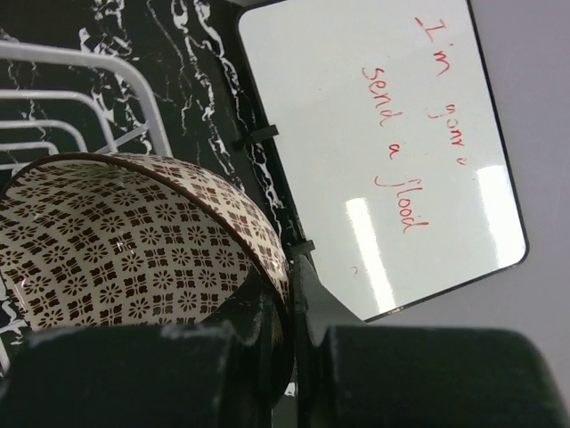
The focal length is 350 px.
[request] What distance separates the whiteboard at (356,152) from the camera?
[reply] about 437 mm
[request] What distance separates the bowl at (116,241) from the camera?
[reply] about 155 mm
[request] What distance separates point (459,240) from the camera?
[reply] about 462 mm
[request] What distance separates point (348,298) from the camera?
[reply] about 452 mm
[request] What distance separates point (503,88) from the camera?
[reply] about 445 mm
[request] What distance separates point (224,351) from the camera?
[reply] about 41 mm
